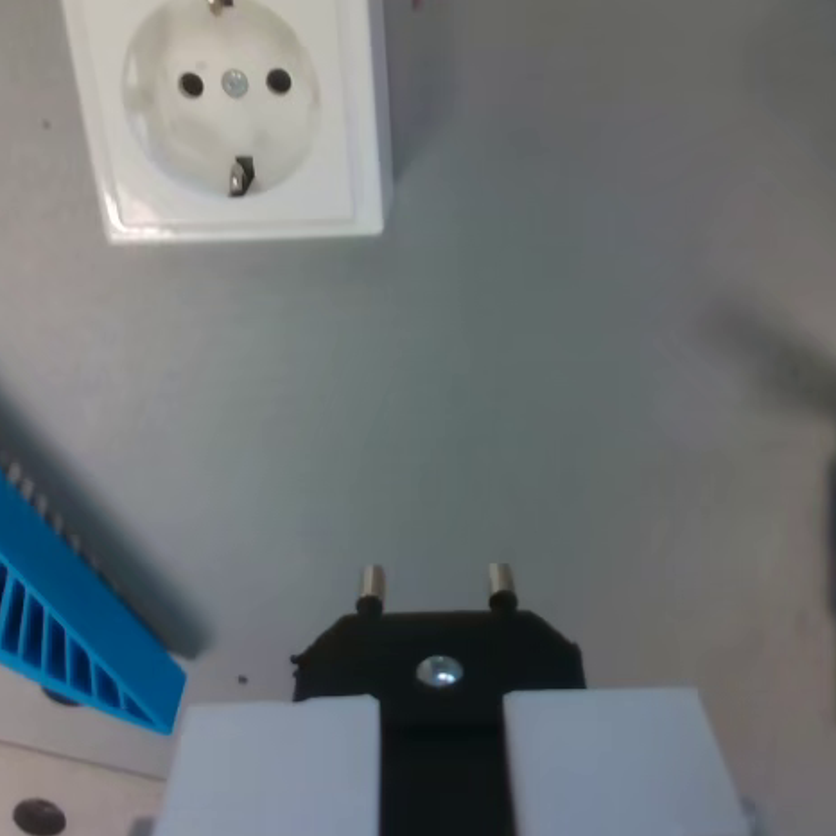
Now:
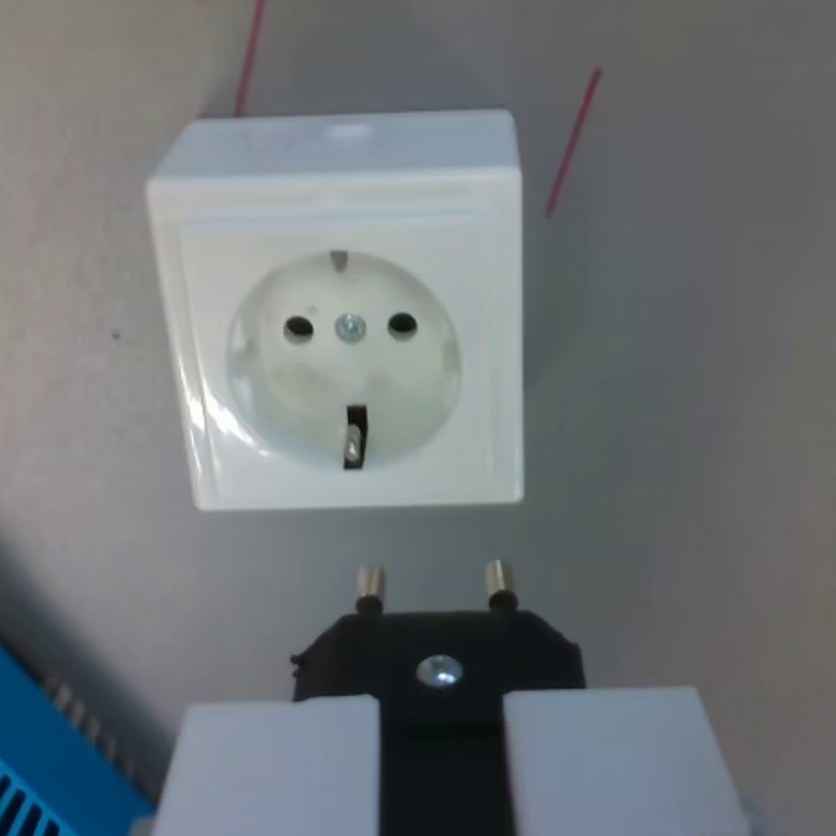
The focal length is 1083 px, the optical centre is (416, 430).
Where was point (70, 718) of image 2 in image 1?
[21, 492]
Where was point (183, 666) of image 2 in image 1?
[119, 444]
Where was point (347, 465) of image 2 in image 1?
[231, 194]
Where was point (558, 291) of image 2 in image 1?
[427, 80]
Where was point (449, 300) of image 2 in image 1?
[306, 37]
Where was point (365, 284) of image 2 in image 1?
[245, 40]
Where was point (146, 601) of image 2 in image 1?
[83, 381]
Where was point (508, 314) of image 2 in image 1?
[357, 52]
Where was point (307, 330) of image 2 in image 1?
[198, 88]
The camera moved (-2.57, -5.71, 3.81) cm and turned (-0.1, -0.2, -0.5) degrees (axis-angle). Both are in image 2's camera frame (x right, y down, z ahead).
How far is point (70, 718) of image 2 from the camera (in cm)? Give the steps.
Same point in image 1: (21, 492)
Lens distortion: small
With the camera's turn undone = (21, 492) rotated by (0.1, 0.2, 0.5) degrees = (25, 487)
Disparity in y = 487 - 718 = -231 px
Pixels from centre = 487 - 430 = 57 px
Depth = (focal length · move down - pixels from centre · move ahead) / disparity = (1083 · (-5.71) - 57 · 3.81) / (-231) = (-6183.93 - 217.17) / (-231) = -6401.1 / (-231) = 27.7 cm
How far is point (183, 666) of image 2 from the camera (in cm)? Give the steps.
Same point in image 1: (119, 444)
Lens distortion: small
With the camera's turn undone = (119, 444) rotated by (0.1, 0.2, 0.5) degrees = (123, 440)
Disparity in y = 440 - 666 = -226 px
Pixels from centre = 440 - 430 = 10 px
Depth = (focal length · move down - pixels from centre · move ahead) / disparity = (1083 · (-5.71) - 10 · 3.81) / (-226) = (-6183.93 - 38.1) / (-226) = -6222.03 / (-226) = 27.5 cm
